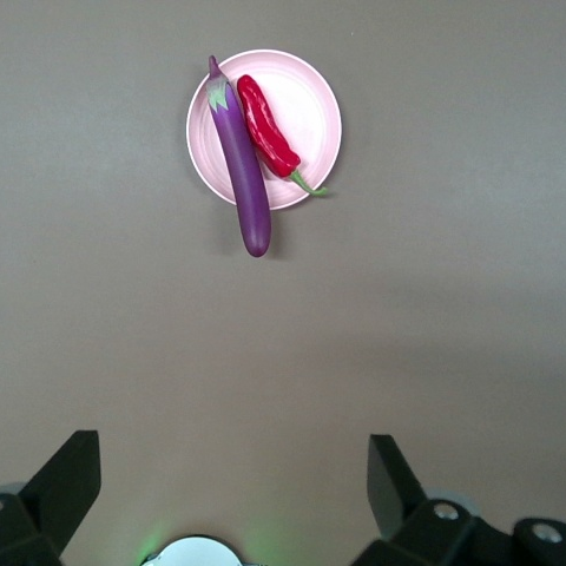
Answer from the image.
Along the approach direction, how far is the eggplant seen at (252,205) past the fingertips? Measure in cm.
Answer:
About 40.6 centimetres.
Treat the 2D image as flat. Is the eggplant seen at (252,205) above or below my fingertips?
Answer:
Above.
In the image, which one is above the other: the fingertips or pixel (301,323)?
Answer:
Pixel (301,323).
